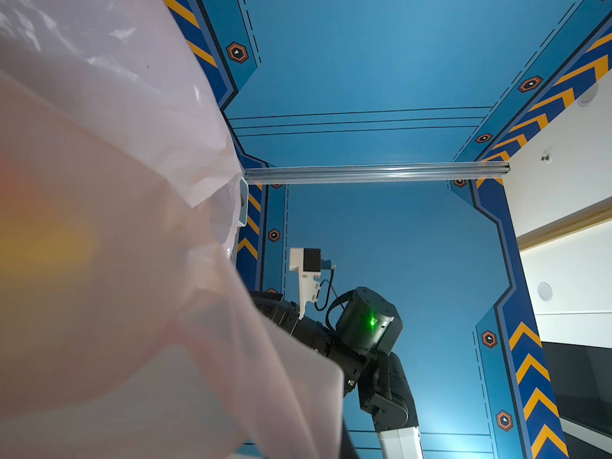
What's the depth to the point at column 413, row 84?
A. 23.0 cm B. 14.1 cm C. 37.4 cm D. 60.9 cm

D

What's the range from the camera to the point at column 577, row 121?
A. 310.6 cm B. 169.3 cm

B

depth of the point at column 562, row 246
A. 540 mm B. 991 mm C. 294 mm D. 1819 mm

D

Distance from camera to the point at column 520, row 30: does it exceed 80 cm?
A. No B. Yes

A

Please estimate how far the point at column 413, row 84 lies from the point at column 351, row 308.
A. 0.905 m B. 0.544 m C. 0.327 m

B

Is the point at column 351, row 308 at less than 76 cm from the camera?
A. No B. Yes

B

